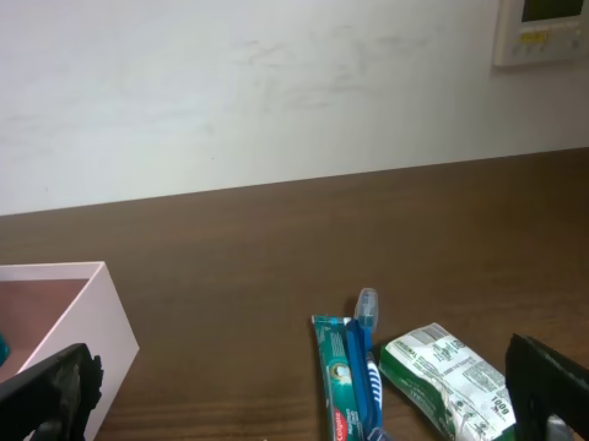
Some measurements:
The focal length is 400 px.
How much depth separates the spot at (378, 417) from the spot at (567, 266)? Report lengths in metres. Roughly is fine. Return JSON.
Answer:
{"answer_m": 0.14}
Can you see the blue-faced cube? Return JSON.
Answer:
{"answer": false}
